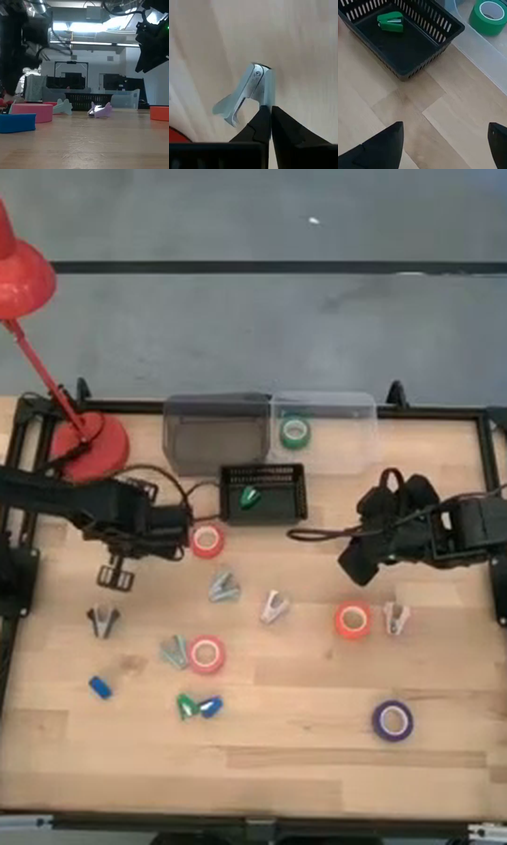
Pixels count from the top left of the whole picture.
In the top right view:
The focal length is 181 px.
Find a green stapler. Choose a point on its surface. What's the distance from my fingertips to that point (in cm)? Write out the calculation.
Where the fingertips would meet: at (448, 130), depth ≈ 10.9 cm
Green stapler: at (390, 22), depth ≈ 27.2 cm
Ahead = object depth - fingertip depth = 27.2 - 10.9 = 16.3 cm
Right of the fingertips ≈ -7.1 cm
Down from the fingertips ≈ -13.5 cm
Straight-line distance = √(ahead² + right² + down²) = √(16.3² + (-7.1)² + (-13.5)²) = 22.3 cm
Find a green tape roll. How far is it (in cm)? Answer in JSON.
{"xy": [488, 13], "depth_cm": 30.3}
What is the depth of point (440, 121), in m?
0.241
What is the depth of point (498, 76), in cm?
25.5
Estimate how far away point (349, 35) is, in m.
0.274
